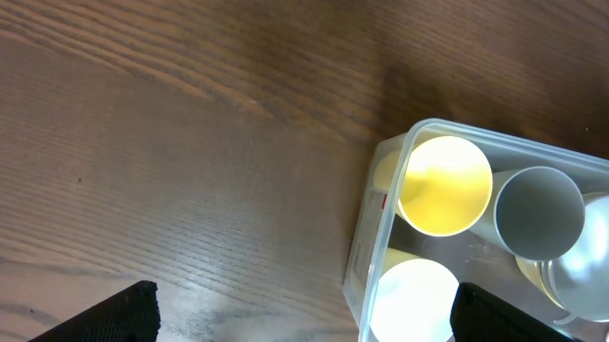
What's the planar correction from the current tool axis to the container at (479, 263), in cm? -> The in-plane displacement from the gripper axis to the container at (479, 263) amounts to 19.2 centimeters right and 16.1 centimeters down.
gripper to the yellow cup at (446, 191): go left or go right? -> That's right.
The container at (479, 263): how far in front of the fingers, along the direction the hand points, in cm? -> 20.9 centimeters forward.
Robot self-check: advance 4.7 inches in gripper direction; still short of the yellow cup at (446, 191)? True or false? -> True
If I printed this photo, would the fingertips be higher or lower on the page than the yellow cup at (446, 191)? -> In the photo, the fingertips appear lower than the yellow cup at (446, 191).
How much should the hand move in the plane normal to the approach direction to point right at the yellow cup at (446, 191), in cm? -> It's 13.0 centimeters right and 6.4 centimeters down in the gripper's frame.
